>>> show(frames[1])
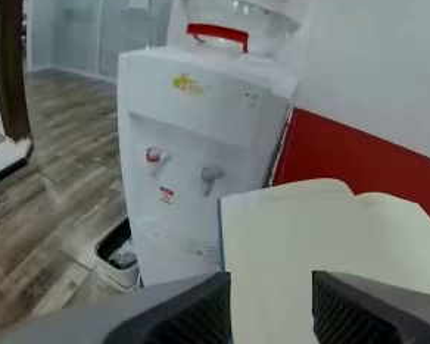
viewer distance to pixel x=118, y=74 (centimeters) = 37.5
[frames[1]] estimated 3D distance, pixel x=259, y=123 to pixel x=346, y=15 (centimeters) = 38.7
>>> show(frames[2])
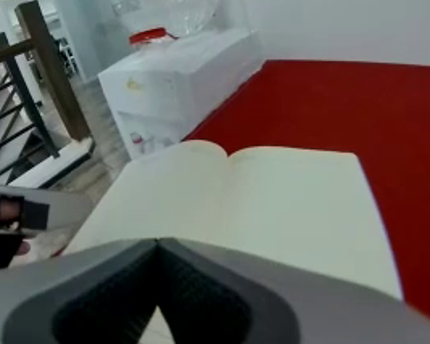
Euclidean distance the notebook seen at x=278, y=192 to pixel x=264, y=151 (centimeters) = 6.0
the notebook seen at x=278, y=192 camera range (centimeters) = 23.7
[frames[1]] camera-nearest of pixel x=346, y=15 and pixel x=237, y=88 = pixel x=237, y=88
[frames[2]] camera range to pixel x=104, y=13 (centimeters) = 326.7
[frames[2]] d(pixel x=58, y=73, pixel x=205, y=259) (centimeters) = 190.9
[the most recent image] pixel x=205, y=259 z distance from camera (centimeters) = 8.9
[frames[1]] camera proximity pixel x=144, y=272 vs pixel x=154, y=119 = pixel x=154, y=119
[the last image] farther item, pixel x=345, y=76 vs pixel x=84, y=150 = pixel x=84, y=150
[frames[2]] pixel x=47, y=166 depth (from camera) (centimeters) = 170.6
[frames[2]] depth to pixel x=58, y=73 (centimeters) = 143.3
